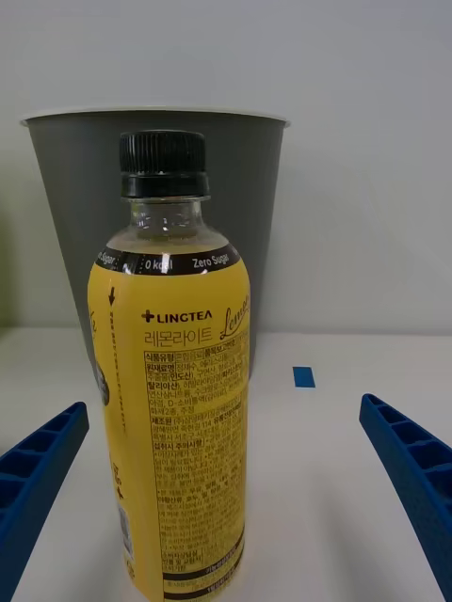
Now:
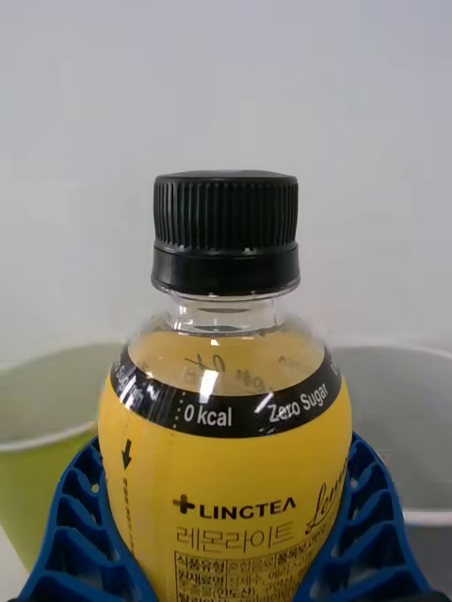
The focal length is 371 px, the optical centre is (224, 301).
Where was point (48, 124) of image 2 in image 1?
out of view
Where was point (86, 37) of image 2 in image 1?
out of view
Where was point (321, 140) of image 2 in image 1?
out of view
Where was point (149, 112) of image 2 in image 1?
out of view
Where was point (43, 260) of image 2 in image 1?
out of view
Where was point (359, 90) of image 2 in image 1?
out of view
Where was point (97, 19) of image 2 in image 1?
out of view
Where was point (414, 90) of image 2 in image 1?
out of view
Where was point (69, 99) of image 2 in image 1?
out of view
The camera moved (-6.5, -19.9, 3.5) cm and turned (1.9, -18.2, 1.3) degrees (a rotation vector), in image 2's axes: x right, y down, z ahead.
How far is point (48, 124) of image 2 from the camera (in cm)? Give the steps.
Match in image 1: out of view, so can't triangulate
Estimated depth ≈ 39.6 cm
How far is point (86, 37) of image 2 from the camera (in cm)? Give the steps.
Match in image 1: out of view, so can't triangulate
Estimated depth ≈ 35.7 cm
